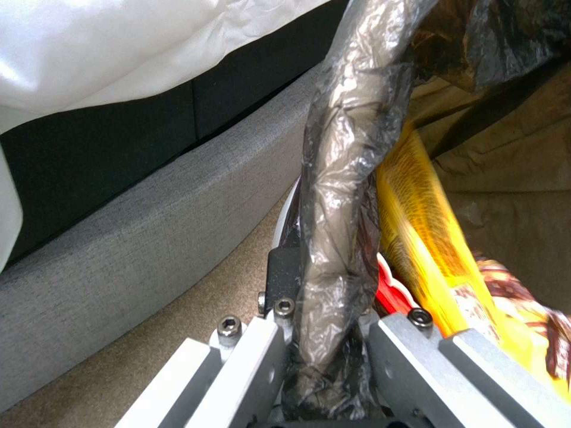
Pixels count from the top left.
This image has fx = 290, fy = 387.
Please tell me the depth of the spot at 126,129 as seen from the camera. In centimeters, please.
About 30.1 centimeters
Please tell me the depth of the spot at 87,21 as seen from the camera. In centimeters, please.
About 14.9 centimeters
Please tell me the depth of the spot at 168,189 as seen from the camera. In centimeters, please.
About 36.3 centimeters
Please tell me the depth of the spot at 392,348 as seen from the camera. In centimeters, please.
About 8.6 centimeters
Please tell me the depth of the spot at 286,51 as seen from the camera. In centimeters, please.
About 45.0 centimeters
